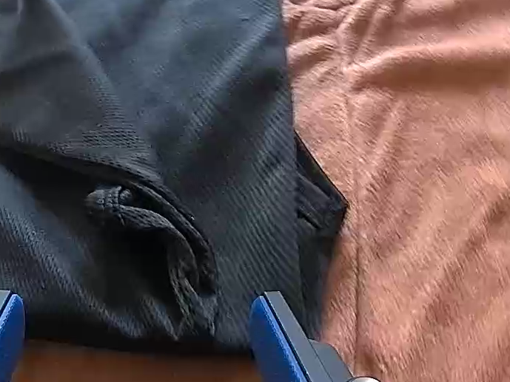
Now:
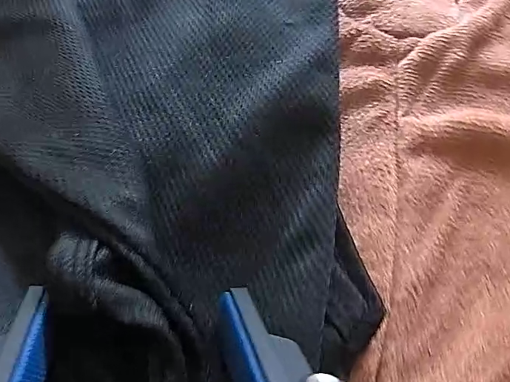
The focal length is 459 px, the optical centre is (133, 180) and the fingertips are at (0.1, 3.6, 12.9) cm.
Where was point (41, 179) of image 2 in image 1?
[76, 157]
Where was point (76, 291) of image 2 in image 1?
[107, 215]
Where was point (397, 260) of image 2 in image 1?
[356, 170]
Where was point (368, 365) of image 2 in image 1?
[348, 251]
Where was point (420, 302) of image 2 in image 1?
[379, 196]
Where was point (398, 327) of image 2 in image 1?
[365, 218]
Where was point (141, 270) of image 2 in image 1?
[154, 197]
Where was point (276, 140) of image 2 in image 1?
[243, 100]
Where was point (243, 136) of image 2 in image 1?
[218, 103]
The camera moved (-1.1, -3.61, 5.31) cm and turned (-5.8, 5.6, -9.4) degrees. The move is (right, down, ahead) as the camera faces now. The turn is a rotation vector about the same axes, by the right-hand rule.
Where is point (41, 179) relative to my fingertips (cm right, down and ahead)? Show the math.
Same point in image 1: (76, 157)
Lens distortion: small
Without the rotation = (76, 157) rotated by (5.8, -5.6, 9.4) degrees = (38, 96)
Shift in y = 96 - 179 = -83 px
Pixels from centre = 96 - 180 = -84 px
Depth = (focal length * move down - pixels from centre * move ahead) / shift = (459 * (-3.61) - (-84) * 5.31) / (-83) = (-1656.99 - (-446.04)) / (-83) = -1210.95 / (-83) = 14.6 cm
Right of the camera = (x - centre x) * depth / focal length = (41 - 133) * 14.6 / 459 = -2.9 cm
Down from the camera = (y - centre y) * depth / focal length = (179 - 180) * 14.6 / 459 = 0.0 cm
From the fingertips = (right, down, depth) - fingertips = (-2.9, 0.0, 14.6) - (0.1, 3.6, 12.9) = (-3.0, -3.6, 1.7) cm
Between the fingers? no
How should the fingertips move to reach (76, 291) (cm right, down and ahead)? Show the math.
Same point in image 1: (107, 215)
Lens distortion: small
Without the rotation = (107, 215) rotated by (5.8, -5.6, 9.4) degrees = (60, 160)
Shift in y = 160 - 291 = -131 px
Pixels from centre = 160 - 180 = -20 px
Depth = (focal length * move down - pixels from centre * move ahead) / shift = (459 * (-3.61) - (-20) * 5.31) / (-131) = (-1656.99 - (-106.2)) / (-131) = -1550.79 / (-131) = 11.8 cm
Right of the camera = (x - centre x) * depth / focal length = (76 - 133) * 11.8 / 459 = -1.5 cm
Down from the camera = (y - centre y) * depth / focal length = (291 - 180) * 11.8 / 459 = 2.9 cm
From the fingertips = (right, down, depth) - fingertips = (-1.5, 2.9, 11.8) - (0.1, 3.6, 12.9) = (-1.6, -0.7, -1.1) cm
Between the fingers? yes
